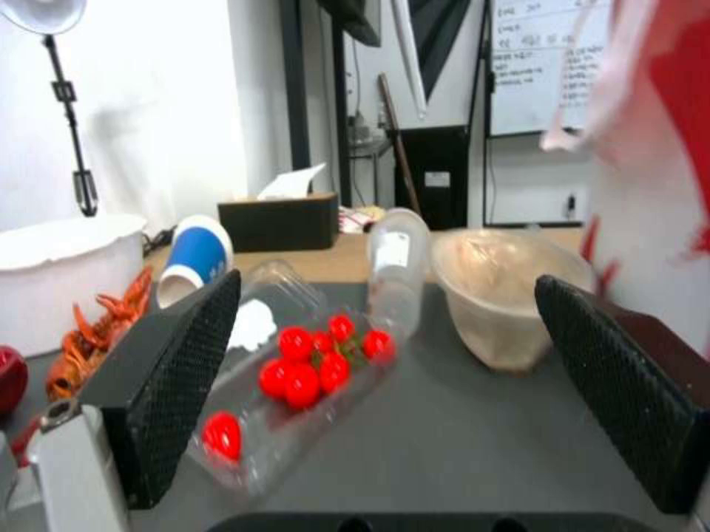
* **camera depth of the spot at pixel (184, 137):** 764 millimetres
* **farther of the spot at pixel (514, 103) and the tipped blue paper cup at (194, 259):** the spot at pixel (514, 103)
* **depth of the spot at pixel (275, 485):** 258 millimetres
